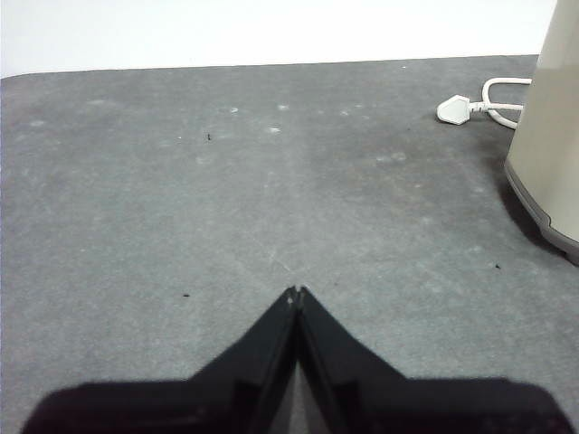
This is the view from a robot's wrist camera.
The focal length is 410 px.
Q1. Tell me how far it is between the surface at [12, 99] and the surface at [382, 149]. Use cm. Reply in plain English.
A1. Going straight from the surface at [12, 99] to the surface at [382, 149] covers 48.6 centimetres.

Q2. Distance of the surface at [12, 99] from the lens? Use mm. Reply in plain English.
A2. The distance between the lens and the surface at [12, 99] is 544 millimetres.

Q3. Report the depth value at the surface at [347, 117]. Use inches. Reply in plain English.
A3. The surface at [347, 117] sits 19.7 inches from the camera.

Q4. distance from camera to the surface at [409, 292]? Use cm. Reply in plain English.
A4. From where the picture was taken, the surface at [409, 292] is about 27.0 centimetres away.

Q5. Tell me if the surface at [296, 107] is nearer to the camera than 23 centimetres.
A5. No.

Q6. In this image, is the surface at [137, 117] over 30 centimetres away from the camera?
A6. Yes.

